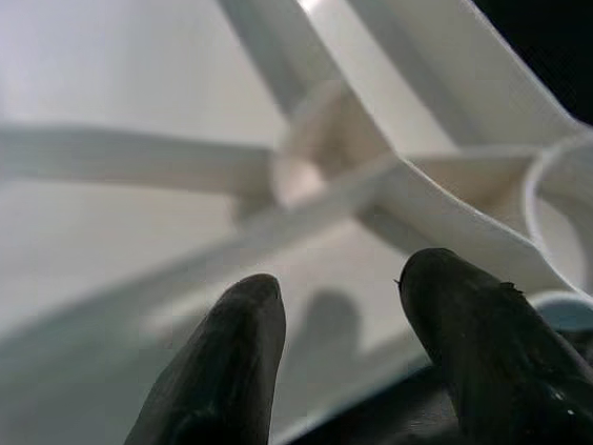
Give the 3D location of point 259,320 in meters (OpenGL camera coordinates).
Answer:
(-0.007, -0.018, -0.078)

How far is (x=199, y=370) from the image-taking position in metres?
0.065

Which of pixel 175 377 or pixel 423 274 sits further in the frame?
pixel 423 274

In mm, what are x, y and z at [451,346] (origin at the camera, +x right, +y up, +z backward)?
(28, -22, -75)

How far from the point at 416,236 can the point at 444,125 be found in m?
0.055

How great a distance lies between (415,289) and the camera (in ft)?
0.306

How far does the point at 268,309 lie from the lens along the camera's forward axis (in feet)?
0.275

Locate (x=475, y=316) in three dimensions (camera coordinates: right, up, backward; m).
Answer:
(0.030, -0.016, -0.071)

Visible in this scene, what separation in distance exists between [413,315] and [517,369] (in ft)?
0.119

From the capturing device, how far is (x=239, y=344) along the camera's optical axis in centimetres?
7.0

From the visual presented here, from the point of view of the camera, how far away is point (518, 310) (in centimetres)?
6.8

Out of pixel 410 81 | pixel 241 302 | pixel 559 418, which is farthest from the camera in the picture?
pixel 410 81

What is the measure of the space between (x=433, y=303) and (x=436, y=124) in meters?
0.120

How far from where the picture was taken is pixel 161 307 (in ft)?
0.467

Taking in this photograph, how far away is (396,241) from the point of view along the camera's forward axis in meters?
0.162

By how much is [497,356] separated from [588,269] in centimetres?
10.5

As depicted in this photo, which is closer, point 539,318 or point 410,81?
point 539,318

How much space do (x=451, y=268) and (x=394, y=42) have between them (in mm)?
148

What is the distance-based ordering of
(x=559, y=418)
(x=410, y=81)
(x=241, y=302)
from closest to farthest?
(x=559, y=418) < (x=241, y=302) < (x=410, y=81)

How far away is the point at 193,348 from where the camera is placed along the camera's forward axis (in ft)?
0.229

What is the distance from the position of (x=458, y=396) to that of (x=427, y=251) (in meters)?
0.038

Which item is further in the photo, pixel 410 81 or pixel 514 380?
pixel 410 81

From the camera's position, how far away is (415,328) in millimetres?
98
